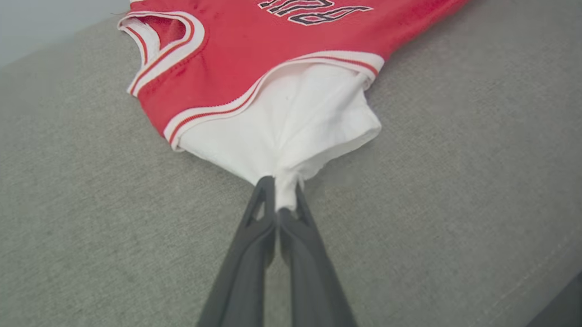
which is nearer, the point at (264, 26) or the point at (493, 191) the point at (493, 191)
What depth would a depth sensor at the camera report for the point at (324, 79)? 18.1 cm
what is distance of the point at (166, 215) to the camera 17.2 cm
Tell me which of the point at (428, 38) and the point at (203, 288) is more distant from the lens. the point at (428, 38)
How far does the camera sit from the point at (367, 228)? 16.3 cm
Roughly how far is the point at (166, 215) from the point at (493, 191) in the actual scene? 20.6 cm
